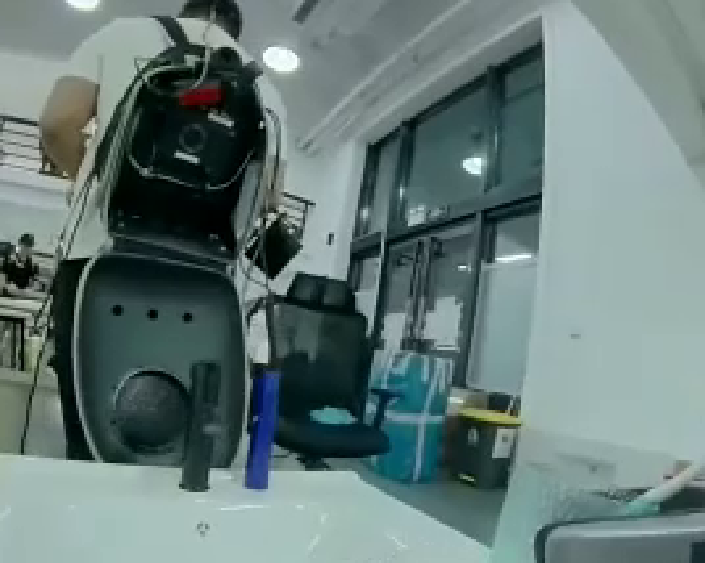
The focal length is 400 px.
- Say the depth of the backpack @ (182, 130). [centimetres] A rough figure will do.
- 75 cm
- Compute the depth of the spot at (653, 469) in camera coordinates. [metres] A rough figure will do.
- 1.70 m
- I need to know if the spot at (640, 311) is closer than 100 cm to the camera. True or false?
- False
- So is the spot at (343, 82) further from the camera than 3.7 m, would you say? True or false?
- True
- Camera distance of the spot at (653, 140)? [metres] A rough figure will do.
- 2.38 m
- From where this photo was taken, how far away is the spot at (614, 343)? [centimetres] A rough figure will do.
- 228 cm
